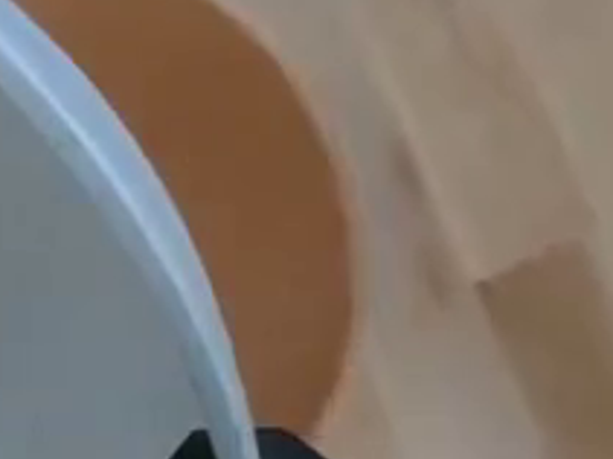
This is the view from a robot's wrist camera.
**How far from the camera would you say point (x=408, y=97) is (mm)?**
342

**From where this photo was taken, how far away is point (x=405, y=100) (mm)?**
342

**Estimate the distance that separates point (x=347, y=39) and point (x=315, y=350). [mm]**
160

**Would you say point (x=30, y=411) sits under 60 mm away from the camera?**
no

**Can you tell how far point (x=428, y=437) is from the camera (mm)?**
343

**In this picture, how far from the camera is point (x=242, y=106) (mm)?**
215

